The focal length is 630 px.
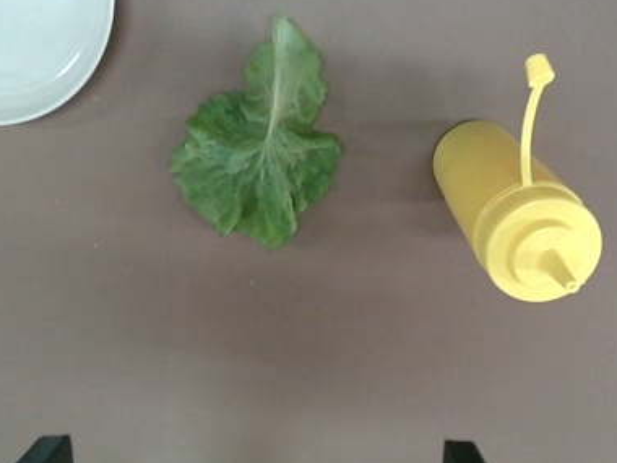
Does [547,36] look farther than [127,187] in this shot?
No

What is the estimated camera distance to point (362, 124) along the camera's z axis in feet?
1.55

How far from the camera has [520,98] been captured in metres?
0.46

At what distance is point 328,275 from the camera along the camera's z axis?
52.3cm

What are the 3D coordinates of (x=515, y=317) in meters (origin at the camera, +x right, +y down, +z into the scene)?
(0.177, 0.074, 0.538)

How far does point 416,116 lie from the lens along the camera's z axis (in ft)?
1.54

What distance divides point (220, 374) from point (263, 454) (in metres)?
0.10

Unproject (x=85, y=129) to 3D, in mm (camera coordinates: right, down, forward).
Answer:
(-169, -78, 474)

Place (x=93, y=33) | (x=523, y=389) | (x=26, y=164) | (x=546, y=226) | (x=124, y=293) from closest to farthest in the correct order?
(x=546, y=226) → (x=93, y=33) → (x=26, y=164) → (x=124, y=293) → (x=523, y=389)

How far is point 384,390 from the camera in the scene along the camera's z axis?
0.57 meters

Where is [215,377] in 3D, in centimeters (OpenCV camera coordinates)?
(-8.4, 13.1, 56.4)

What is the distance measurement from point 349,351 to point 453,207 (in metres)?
0.20

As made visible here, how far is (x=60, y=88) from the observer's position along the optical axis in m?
0.44

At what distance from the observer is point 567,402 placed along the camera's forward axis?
57.3cm

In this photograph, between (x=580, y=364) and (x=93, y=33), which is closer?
(x=93, y=33)

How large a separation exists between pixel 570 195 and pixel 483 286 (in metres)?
0.20

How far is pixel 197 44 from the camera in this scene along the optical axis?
1.472 ft

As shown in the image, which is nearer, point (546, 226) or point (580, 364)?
point (546, 226)

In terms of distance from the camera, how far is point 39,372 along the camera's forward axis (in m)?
0.56

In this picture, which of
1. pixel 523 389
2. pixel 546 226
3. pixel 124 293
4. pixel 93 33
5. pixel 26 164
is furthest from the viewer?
pixel 523 389

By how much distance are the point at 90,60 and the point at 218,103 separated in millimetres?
93

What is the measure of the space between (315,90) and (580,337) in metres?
0.32

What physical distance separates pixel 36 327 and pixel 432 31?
407 millimetres
